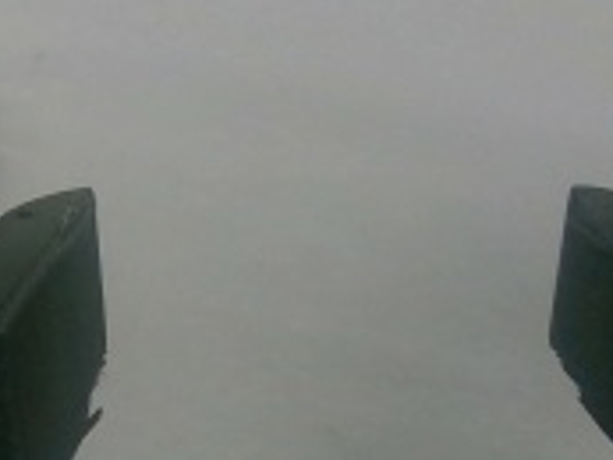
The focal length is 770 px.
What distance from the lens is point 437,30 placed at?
0.20 meters

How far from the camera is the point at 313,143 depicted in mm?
177

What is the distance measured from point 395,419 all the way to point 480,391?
0.02m

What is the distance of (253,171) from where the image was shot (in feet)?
0.57

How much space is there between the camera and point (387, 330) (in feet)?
0.50

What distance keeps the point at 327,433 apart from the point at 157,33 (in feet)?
0.36

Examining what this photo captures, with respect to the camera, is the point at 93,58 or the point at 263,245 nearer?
the point at 263,245

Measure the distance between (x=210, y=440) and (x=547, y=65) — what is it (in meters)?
0.12

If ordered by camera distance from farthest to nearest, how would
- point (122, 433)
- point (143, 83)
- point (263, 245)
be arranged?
point (143, 83), point (263, 245), point (122, 433)

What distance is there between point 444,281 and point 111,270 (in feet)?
0.23

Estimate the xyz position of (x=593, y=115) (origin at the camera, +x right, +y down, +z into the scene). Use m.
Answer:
(0.067, -0.027, 0.183)

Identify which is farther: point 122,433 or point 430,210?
point 430,210

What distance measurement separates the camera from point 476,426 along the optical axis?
0.472 ft

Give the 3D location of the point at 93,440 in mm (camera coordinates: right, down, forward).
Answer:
(-40, 39, 141)

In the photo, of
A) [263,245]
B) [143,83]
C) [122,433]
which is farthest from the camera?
[143,83]

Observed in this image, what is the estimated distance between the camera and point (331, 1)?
202 mm

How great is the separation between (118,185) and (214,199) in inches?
0.86

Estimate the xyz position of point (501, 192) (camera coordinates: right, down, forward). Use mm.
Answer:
(43, -8, 171)

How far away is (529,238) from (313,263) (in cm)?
4.6

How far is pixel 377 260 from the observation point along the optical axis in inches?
6.37

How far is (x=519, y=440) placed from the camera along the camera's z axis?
0.14 meters

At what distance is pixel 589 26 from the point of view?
0.20m

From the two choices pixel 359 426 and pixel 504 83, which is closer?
pixel 359 426
